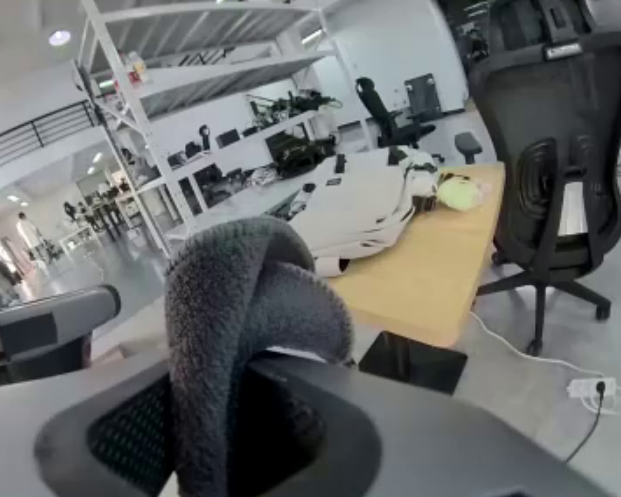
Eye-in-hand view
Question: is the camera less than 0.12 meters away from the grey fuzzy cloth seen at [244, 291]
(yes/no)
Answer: Yes.

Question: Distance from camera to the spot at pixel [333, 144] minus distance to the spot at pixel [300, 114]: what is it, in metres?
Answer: Approximately 0.83 meters.

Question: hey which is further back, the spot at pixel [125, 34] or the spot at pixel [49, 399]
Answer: The spot at pixel [125, 34].

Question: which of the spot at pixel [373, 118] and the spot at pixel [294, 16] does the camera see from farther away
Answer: The spot at pixel [373, 118].

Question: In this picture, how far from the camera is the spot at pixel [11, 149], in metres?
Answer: Approximately 3.05 meters.

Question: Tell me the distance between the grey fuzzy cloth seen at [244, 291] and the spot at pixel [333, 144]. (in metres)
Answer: Approximately 2.67 meters.

